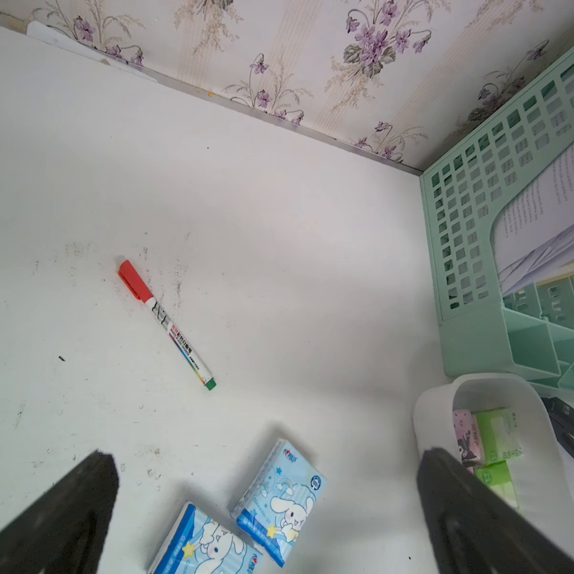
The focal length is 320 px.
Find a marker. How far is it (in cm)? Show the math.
Location: (130, 278)
Edge pixels: (121, 264), (212, 388)
Apparent span = √((212 − 121)² + (388 − 264)²) = 154 px
Physical span ≈ 14.1 cm
Distance from the camera = focal length × physical span / apparent span = 320 × 14.1 / 154 = 29.3 cm
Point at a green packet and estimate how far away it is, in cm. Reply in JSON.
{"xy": [497, 423], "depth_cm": 37.9}
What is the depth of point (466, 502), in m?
0.074
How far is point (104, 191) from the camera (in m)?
0.339
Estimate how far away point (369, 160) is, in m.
0.526
